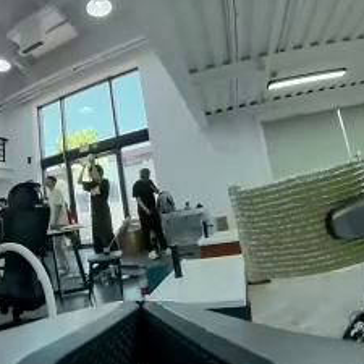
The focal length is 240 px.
<question>What's the depth to the scrubber at (291, 224)?</question>
<answer>0.20 metres.</answer>
<question>I need to know: is pixel (175, 165) nearer the camera than pixel (139, 259) is?</question>
<answer>No.</answer>
<question>So how far away from us is pixel (109, 126) in this picture?</question>
<answer>5.24 metres.</answer>
<question>Not the pixel distance, the real one: how far is the scrubber at (291, 224) from pixel (109, 126)?</question>
<answer>5.48 metres.</answer>
